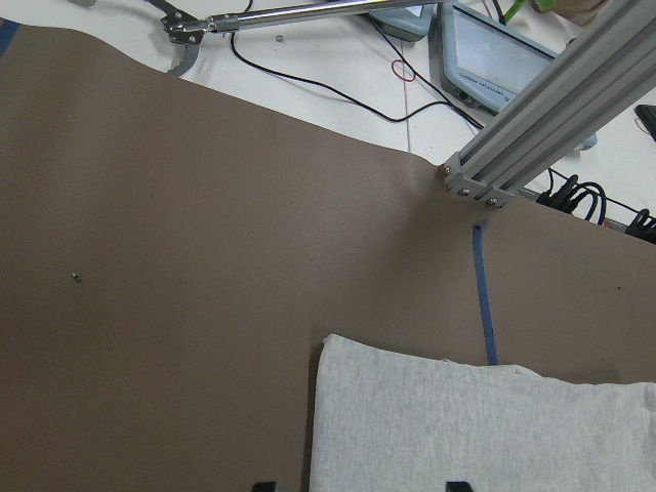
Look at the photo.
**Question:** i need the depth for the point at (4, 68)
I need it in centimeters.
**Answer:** 32.0 cm

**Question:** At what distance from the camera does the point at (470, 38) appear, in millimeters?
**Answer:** 778 mm

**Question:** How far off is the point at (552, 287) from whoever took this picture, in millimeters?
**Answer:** 453 mm

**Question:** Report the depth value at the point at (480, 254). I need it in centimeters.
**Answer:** 43.1 cm

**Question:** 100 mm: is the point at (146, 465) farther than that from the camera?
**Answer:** yes

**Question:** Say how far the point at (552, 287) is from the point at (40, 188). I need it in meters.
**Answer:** 0.429 m

